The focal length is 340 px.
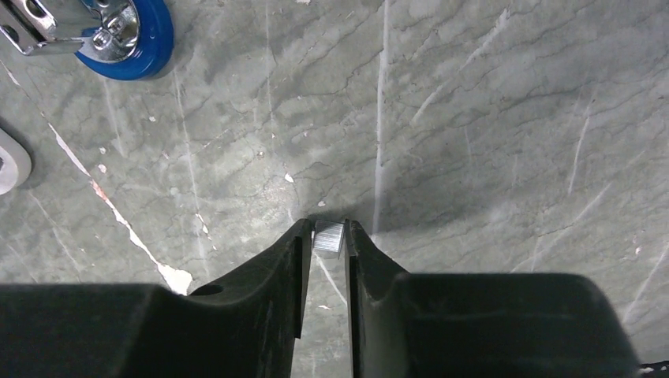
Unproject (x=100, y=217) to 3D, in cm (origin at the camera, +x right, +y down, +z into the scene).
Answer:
(-11.3, 1.4, 15.9)

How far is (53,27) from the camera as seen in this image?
0.290 ft

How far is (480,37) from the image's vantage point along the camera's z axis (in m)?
0.114

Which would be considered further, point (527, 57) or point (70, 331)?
point (527, 57)

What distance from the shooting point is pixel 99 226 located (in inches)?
6.38

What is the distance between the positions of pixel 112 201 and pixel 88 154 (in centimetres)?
2.3

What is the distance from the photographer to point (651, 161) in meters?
0.130

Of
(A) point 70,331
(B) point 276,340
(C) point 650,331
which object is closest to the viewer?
(A) point 70,331

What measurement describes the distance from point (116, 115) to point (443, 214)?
14.0 centimetres

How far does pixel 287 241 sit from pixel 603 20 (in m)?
0.127

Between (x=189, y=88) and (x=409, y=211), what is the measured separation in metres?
0.100

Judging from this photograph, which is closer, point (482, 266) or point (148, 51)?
point (148, 51)

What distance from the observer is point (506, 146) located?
13.1cm

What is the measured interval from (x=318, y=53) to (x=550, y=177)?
10.2 centimetres

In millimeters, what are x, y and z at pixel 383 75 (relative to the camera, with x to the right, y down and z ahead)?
(15, -40, 122)

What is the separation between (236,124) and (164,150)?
34mm

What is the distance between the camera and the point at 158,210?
155mm

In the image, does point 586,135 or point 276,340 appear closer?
point 276,340

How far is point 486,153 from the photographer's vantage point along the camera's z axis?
0.435 ft

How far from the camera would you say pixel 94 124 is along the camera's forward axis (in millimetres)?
138

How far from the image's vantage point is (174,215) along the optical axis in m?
0.156

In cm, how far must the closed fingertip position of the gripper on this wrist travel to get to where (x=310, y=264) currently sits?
2.5

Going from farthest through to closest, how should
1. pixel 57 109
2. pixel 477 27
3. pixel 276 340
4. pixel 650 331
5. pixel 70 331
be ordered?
pixel 650 331
pixel 57 109
pixel 477 27
pixel 276 340
pixel 70 331

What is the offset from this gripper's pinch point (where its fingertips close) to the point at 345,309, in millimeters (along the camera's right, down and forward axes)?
(8, 44, 27)

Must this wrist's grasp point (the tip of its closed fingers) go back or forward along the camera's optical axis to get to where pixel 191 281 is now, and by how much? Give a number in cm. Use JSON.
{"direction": "forward", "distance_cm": 2.5}

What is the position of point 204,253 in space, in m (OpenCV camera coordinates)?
(-0.066, 0.032, 0.165)

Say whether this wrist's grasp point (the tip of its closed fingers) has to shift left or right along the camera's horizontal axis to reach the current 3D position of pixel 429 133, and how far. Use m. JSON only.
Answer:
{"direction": "right", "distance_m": 0.040}
